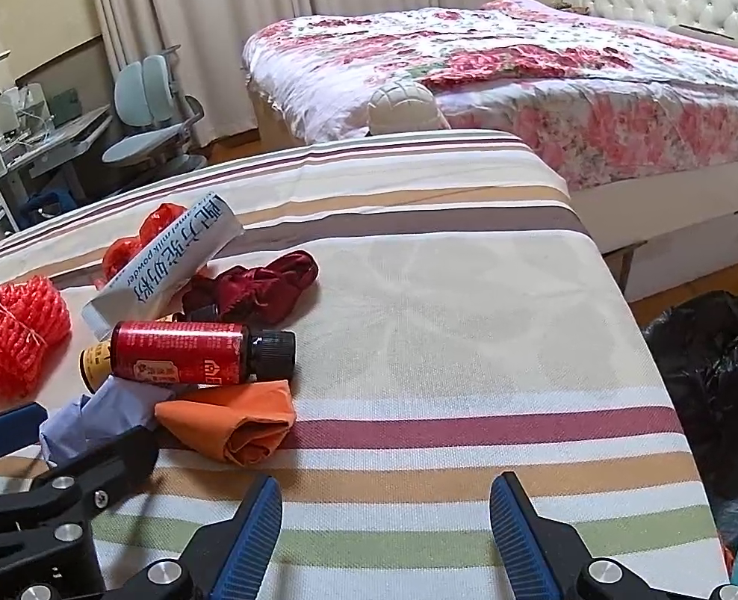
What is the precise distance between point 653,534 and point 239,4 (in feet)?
9.616

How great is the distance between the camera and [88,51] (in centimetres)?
208.9

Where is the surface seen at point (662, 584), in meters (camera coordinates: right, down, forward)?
(0.083, 0.077, 0.091)

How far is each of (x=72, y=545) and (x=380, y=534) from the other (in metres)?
0.084

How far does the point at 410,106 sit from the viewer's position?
52.8cm

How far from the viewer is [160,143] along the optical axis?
202.0cm

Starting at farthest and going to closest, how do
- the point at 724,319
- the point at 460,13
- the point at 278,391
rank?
1. the point at 460,13
2. the point at 724,319
3. the point at 278,391

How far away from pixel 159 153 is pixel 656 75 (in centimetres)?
215.1

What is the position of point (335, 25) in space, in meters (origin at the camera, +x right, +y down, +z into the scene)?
(-0.154, -1.194, 1.735)

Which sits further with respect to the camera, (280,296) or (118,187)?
(118,187)

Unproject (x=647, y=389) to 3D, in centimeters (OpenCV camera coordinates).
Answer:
(10.4, 3.0, 14.7)

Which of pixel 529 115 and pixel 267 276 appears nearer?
pixel 267 276

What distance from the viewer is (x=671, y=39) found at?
3.873 feet

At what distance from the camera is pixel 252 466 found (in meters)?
0.144

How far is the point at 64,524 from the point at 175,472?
0.070 m

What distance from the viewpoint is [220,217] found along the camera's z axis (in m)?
0.197

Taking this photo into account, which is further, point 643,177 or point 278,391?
point 643,177

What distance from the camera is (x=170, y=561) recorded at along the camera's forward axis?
0.232 feet

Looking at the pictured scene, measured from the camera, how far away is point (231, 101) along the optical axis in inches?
101.22

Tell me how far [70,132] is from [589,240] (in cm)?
229.9

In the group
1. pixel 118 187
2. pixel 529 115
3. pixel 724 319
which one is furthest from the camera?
pixel 118 187

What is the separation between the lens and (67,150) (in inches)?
66.11

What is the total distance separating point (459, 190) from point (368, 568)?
23.5 cm
